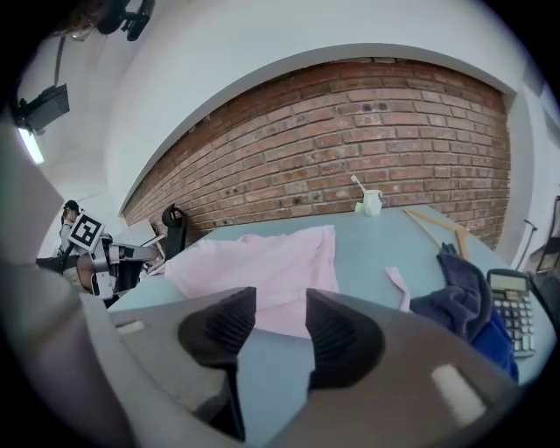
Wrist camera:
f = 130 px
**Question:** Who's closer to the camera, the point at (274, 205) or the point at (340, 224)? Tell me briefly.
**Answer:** Should be the point at (340, 224).

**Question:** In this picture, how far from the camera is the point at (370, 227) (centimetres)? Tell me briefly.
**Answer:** Estimated at 39.8 centimeters.

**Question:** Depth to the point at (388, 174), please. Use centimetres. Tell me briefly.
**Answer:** Roughly 45.6 centimeters from the viewpoint.

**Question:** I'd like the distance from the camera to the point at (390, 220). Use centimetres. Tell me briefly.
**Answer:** About 40.3 centimeters.

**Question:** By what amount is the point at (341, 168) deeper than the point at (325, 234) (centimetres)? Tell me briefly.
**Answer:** 20.9 centimeters, approximately.

